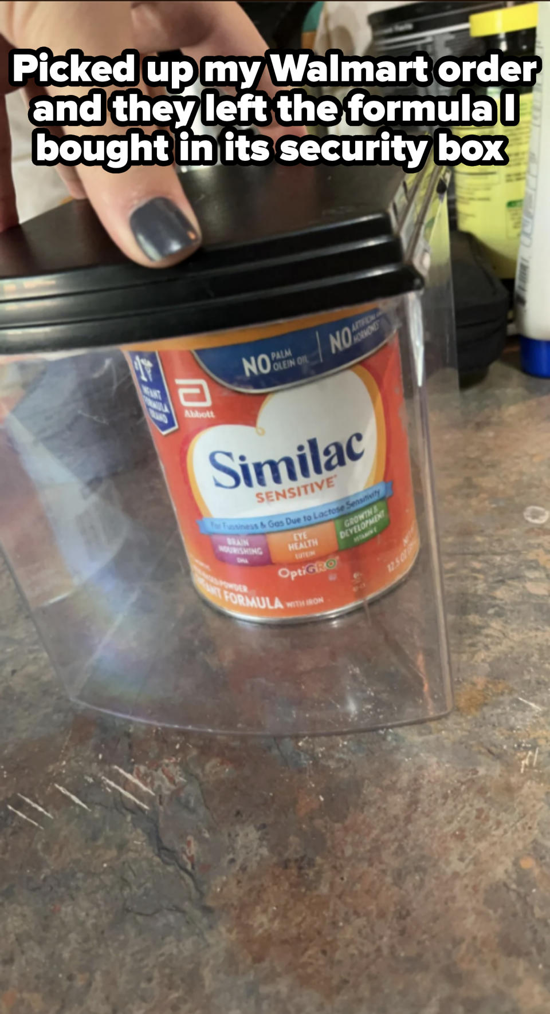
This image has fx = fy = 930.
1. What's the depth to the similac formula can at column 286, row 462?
34.6 cm
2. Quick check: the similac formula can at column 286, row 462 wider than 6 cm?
yes
